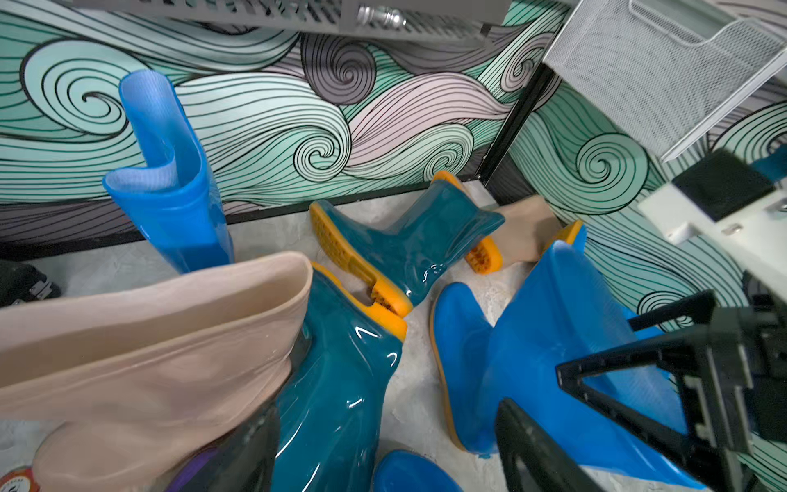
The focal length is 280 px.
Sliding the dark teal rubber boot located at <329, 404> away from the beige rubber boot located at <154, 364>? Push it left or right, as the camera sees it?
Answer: right
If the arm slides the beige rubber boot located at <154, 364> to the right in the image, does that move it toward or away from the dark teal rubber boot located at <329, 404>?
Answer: toward
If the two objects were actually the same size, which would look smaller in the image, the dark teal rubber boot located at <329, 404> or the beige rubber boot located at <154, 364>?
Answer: the dark teal rubber boot
